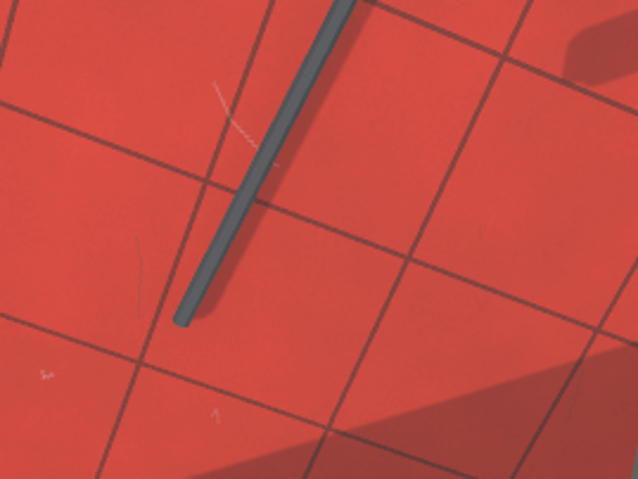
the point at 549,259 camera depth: 14 centimeters.
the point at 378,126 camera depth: 13 centimeters.
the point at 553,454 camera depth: 16 centimeters.
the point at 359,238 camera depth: 14 centimeters.
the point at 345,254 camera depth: 14 centimeters.
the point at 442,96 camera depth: 13 centimeters.
